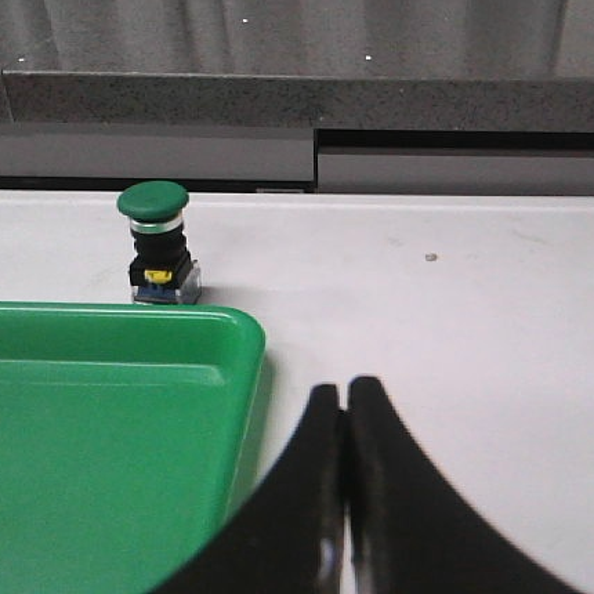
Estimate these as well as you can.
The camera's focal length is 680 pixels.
Prompt: How much do the fingers need to go left or right to get in line with the green button @ column 148, row 200? No need to be exact.
Response: left by 109 millimeters

Prompt: How far should you strafe to line up with the green tray @ column 72, row 431? No need to be exact.
Response: left by 133 millimeters

Prompt: How far must the end effector move forward until its tips are level with the green tray @ column 72, row 431? No need to be exact.
Response: 178 millimeters

Prompt: Range to the green button @ column 148, row 200? No need to be exact.
Response: 372 millimeters

